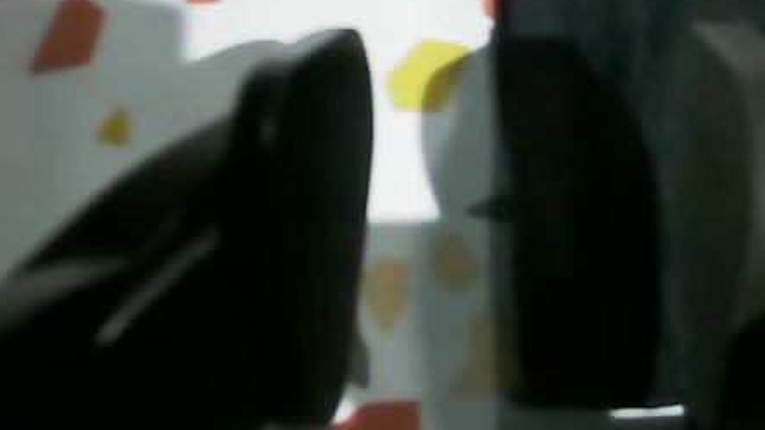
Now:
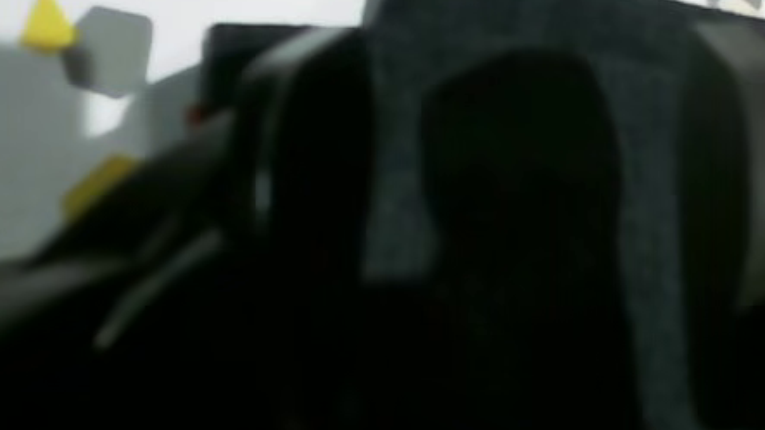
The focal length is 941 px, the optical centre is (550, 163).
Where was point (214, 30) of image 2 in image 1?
out of view
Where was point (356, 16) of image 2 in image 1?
out of view
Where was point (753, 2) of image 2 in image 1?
out of view
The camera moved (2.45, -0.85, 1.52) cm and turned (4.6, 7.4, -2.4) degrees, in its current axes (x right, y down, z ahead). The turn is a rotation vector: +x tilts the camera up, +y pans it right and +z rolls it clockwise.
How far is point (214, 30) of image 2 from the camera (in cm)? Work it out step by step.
Same point in image 1: out of view, so can't triangulate
Depth by eye ~ 14.3 cm
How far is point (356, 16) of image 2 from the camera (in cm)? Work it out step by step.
Same point in image 1: out of view, so can't triangulate
Depth by eye ~ 15.1 cm
